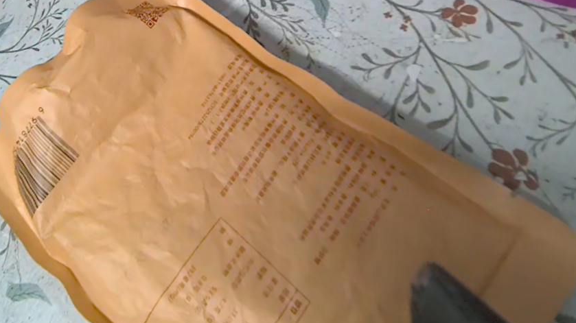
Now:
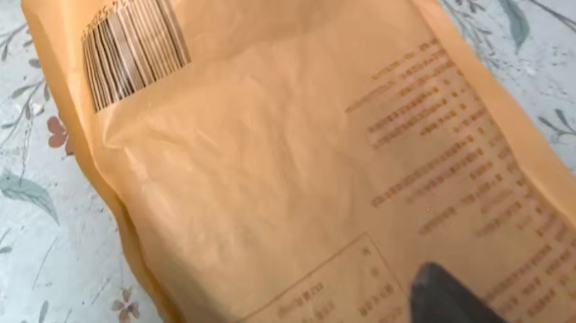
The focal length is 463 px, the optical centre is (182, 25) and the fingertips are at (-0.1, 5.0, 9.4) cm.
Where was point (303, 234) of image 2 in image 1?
[176, 238]
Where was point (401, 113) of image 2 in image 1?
[226, 121]
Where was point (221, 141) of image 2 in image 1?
[113, 199]
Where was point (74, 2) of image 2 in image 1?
[2, 151]
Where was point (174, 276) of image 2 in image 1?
[106, 305]
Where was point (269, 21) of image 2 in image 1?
[124, 101]
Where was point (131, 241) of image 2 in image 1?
[77, 293]
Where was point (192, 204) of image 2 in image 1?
[103, 251]
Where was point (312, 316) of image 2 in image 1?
[192, 291]
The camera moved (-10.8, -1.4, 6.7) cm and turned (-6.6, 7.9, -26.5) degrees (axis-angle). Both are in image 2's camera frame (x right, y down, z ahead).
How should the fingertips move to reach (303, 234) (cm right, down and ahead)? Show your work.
Match in image 1: (176, 238)
Lens distortion: small
Corrected for the turn = (176, 238) rotated by (6.6, -7.9, 26.5) degrees = (34, 144)
Parallax in x = 34 - 303 = -269 px
Pixels from centre = 34 - 182 = -148 px
Depth = (focal length * move right - pixels from centre * move ahead) / parallax = (463 * (-10.8) - (-148) * 6.7) / (-269) = (-5000.4 - (-991.6)) / (-269) = -4008.8 / (-269) = 14.9 cm
Right of the camera ≈ 3.9 cm
Down from the camera ≈ 6.4 cm
From the fingertips = (right, down, depth) - fingertips = (3.9, 6.4, 14.9) - (-0.1, 5.0, 9.4) = (4.0, 1.4, 5.5) cm
Between the fingers? no
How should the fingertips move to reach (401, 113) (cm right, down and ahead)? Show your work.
Match in image 1: (226, 121)
Lens distortion: small
Corrected for the turn = (226, 121) rotated by (6.6, -7.9, 26.5) degrees = (129, 63)
Parallax in x = 129 - 401 = -272 px
Pixels from centre = 129 - 182 = -53 px
Depth = (focal length * move right - pixels from centre * move ahead) / parallax = (463 * (-10.8) - (-53) * 6.7) / (-272) = (-5000.4 - (-355.1)) / (-272) = -4645.3 / (-272) = 17.1 cm
Right of the camera ≈ 8.2 cm
Down from the camera ≈ 3.1 cm
From the fingertips = (right, down, depth) - fingertips = (8.2, 3.1, 17.1) - (-0.1, 5.0, 9.4) = (8.3, -1.9, 7.7) cm
Between the fingers? no
